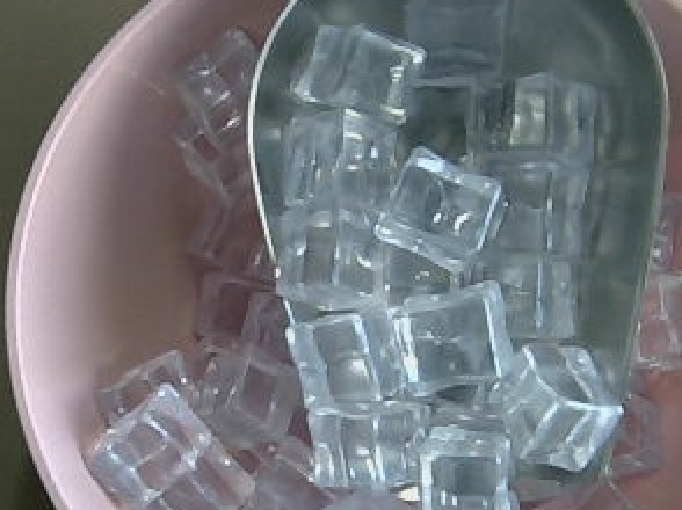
> What's the depth to the surface at (499, 82)?
0.284 m
> Tell me the distance from the viewpoint to the surface at (56, 450).
0.254 m
> distance from camera to the surface at (381, 323)?
0.267 m
> I want to know how far the surface at (597, 168) is from the camera.
0.277 m
> How far does the surface at (488, 214) lie from the point of view of this shot?
0.268 m
> What's the camera's distance to the surface at (161, 52)?
0.281 m
> How long would a straight line from the surface at (597, 168) to the surface at (534, 260) be?
0.028 m
> What's the z-distance of the surface at (534, 260) from the camera?
0.273 m
